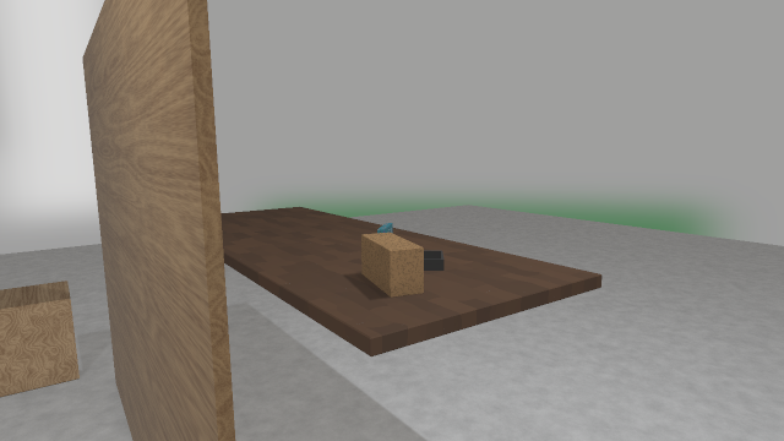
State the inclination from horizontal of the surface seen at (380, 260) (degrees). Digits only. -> 90
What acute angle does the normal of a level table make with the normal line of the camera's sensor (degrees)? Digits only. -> 81
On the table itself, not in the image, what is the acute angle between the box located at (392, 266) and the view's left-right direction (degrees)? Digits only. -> 69
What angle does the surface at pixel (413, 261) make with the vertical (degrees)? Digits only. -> 0
